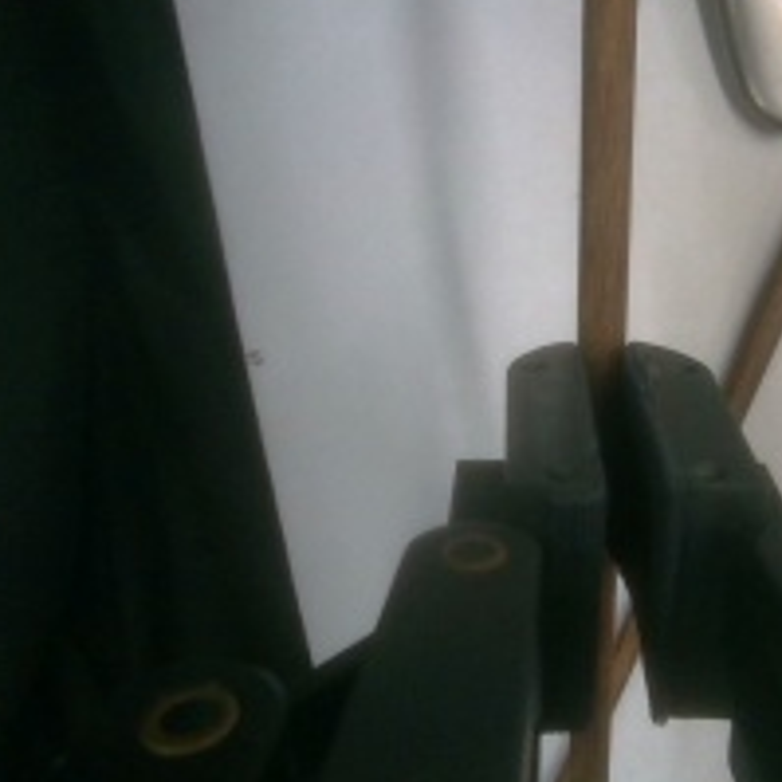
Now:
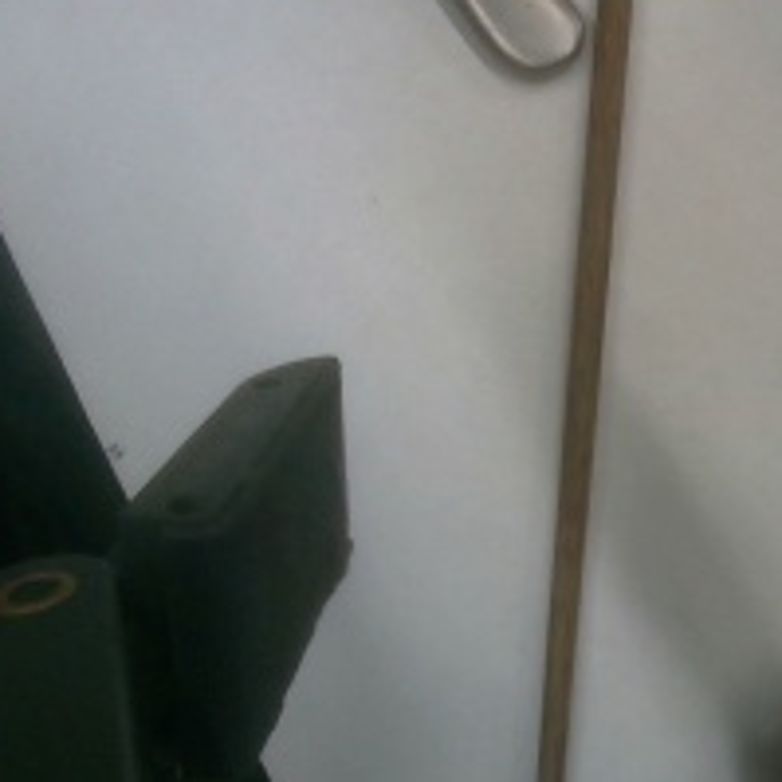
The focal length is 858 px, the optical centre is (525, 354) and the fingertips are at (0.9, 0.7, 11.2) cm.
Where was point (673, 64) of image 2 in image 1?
out of view
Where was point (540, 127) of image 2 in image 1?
[757, 182]
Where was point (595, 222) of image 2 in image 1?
[778, 292]
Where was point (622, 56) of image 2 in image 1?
out of view
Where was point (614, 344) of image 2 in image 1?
[758, 411]
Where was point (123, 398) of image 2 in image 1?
[275, 308]
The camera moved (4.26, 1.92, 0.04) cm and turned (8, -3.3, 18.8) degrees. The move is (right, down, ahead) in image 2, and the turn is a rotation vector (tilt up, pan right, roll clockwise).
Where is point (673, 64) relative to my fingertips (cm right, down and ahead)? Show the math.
Match in image 1: out of view, so can't triangulate
Estimated depth ≈ 16.9 cm
Right of the camera = (x − centre x) × depth ÷ focal length = (673 − 525) × 16.9 ÷ 858 = 2.9 cm
Down from the camera = (y − centre y) × depth ÷ focal length = (64 − 354) × 16.9 ÷ 858 = -5.7 cm
From the fingertips = (right, down, depth) − fingertips = (2.9, -5.7, 16.9) − (0.9, 0.7, 11.2) = (2.0, -6.4, 5.7) cm
If I closed now, would that point be between the fingertips? no
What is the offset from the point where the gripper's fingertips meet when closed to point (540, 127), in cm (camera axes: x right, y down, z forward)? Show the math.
Match in image 1: (757, 182)
Lens distortion: small
Corrected for the turn = (757, 182) rotated by (-8, 3.3, -18.8) degrees = (755, 228)
Disparity in x = 755 − 540 = 215 px
Pixels from centre = 755 − 525 = 230 px
Depth = (focal length × move right − pixels from centre × move ahead) ÷ disparity = (858 × 4.26 − 230 × 0.04) ÷ 215 = (3655.08 − 9.2) ÷ 215 = 3645.88 ÷ 215 = 17.0 cm
Right of the camera = (x − centre x) × depth ÷ focal length = (540 − 525) × 17.0 ÷ 858 = 0.3 cm
Down from the camera = (y − centre y) × depth ÷ focal length = (127 − 354) × 17.0 ÷ 858 = -4.5 cm
From the fingertips = (right, down, depth) − fingertips = (0.3, -4.5, 17.0) − (0.9, 0.7, 11.2) = (-0.6, -5.2, 5.8) cm
If I closed now, would that point be between the fingertips? no
